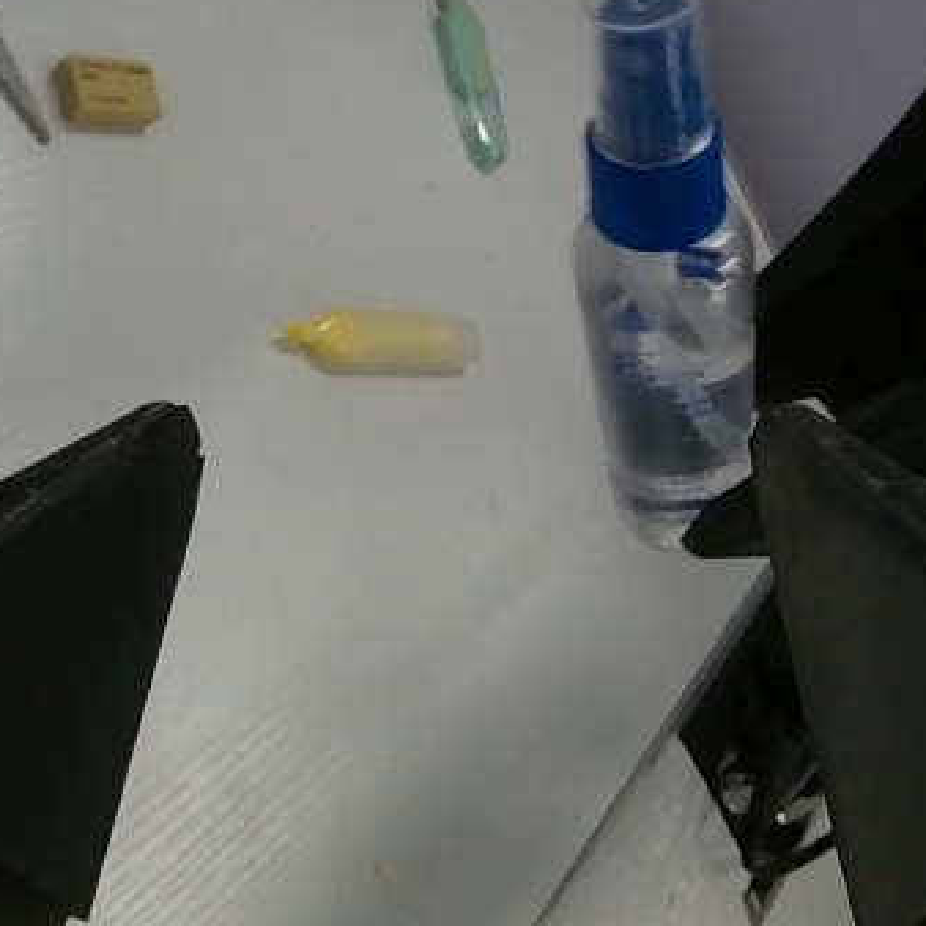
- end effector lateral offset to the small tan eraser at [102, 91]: Left: 13.8cm
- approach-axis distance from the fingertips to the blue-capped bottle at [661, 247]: 3.4cm
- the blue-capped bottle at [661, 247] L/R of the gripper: Right
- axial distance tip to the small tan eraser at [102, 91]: 21.3cm
